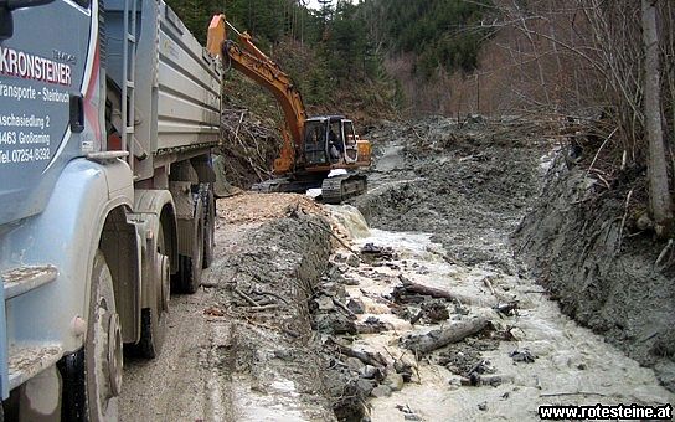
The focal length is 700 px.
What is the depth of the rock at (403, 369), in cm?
794.5
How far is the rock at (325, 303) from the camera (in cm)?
1017.2
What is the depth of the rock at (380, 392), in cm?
722.3
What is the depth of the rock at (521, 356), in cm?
857.0
